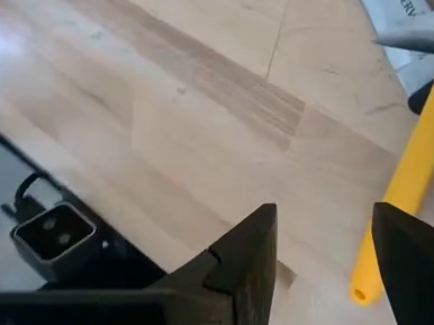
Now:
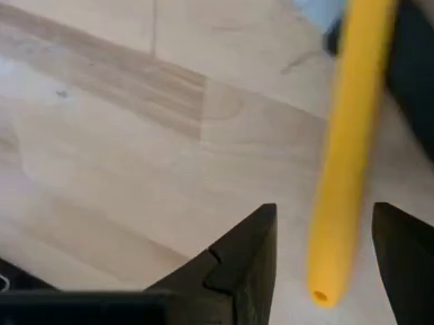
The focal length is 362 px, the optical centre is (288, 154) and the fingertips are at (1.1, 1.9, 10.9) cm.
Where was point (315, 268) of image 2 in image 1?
[359, 270]
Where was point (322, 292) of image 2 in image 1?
[361, 292]
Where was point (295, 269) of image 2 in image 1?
[340, 270]
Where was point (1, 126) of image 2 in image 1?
[122, 105]
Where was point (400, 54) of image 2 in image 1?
out of view
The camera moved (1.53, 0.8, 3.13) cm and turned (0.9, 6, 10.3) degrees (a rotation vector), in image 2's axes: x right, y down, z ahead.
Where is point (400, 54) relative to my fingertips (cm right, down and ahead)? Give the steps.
In image 1: out of view, so can't triangulate
Estimated depth ≈ 9.0 cm
Right of the camera = (x - centre x) * depth / focal length = (400 - 288) * 9.0 / 362 = 2.8 cm
Down from the camera = (y - centre y) * depth / focal length = (54 - 154) * 9.0 / 362 = -2.5 cm
From the fingertips = (right, down, depth) - fingertips = (2.8, -2.5, 9.0) - (1.1, 1.9, 10.9) = (1.7, -4.4, -1.9) cm
Between the fingers? no
